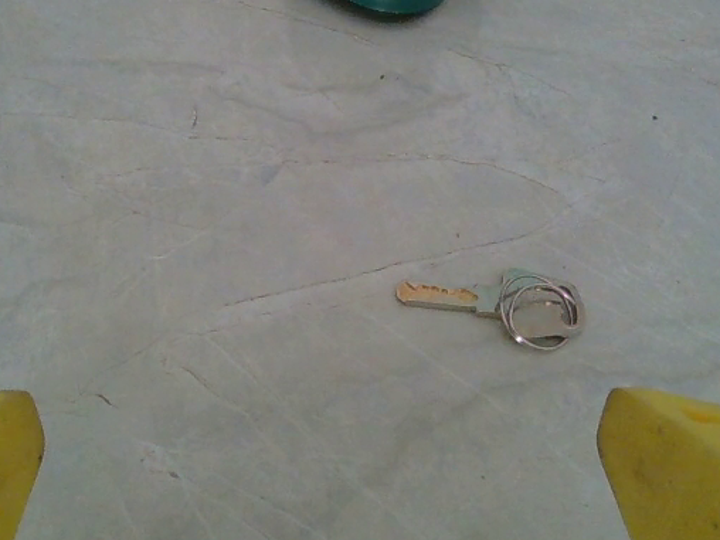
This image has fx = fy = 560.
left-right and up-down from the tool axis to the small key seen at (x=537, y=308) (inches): 2.6 right; 1.0 down
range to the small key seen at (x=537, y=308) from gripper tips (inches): 3.7
